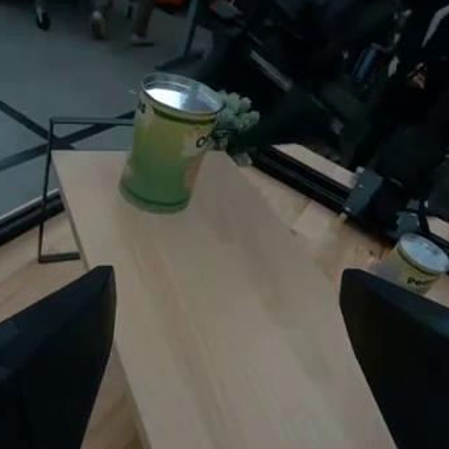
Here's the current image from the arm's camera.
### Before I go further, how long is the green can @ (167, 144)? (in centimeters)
About 10.9 centimetres.

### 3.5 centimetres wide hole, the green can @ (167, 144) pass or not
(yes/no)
No.

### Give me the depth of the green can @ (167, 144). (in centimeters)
About 32.9 centimetres.

